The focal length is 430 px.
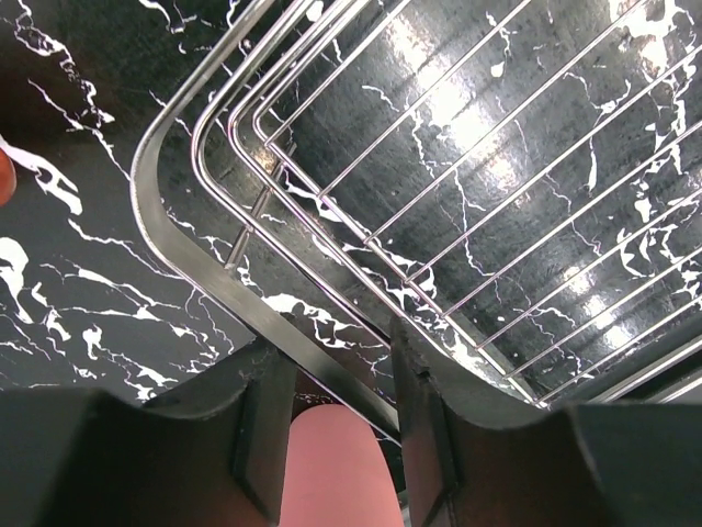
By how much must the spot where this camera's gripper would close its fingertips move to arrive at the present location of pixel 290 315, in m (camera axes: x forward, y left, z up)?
(0.086, 0.032, -0.007)

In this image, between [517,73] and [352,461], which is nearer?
[517,73]

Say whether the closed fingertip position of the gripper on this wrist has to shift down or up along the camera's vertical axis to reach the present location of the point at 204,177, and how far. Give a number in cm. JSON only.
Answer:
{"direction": "up", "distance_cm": 6.1}

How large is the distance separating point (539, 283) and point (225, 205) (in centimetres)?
17.3

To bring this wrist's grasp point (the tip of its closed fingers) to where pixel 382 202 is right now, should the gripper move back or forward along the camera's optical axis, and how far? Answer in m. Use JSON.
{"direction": "forward", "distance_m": 0.062}

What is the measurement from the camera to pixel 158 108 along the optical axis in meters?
0.184

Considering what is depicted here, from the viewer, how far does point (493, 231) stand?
0.728ft

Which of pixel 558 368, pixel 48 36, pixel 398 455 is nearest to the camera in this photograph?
pixel 48 36

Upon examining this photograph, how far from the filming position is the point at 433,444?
7.2cm

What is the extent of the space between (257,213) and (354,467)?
0.449 ft

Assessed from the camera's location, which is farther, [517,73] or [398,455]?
[398,455]

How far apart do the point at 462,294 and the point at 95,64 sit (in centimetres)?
20.4

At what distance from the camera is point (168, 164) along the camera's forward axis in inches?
7.69

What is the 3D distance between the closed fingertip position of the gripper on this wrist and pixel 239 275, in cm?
9.5

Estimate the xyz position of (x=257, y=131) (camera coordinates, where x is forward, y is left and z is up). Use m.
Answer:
(0.192, 0.043, 0.061)

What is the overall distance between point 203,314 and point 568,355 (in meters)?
0.219

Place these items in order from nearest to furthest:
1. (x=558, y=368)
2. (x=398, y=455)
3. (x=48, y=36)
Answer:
1. (x=48, y=36)
2. (x=558, y=368)
3. (x=398, y=455)

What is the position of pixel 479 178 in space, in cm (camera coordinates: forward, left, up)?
(20.9, -6.2, 4.4)

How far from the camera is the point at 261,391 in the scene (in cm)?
8.1

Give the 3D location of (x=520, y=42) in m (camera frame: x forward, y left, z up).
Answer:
(0.183, -0.072, 0.097)

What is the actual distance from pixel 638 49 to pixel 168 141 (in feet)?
0.700

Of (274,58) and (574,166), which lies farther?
(574,166)

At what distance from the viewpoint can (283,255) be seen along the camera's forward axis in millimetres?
219

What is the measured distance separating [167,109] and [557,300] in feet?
0.735

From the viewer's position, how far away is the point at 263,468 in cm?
7.9

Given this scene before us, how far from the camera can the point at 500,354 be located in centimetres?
25.9

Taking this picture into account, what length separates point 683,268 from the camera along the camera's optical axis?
9.45 inches
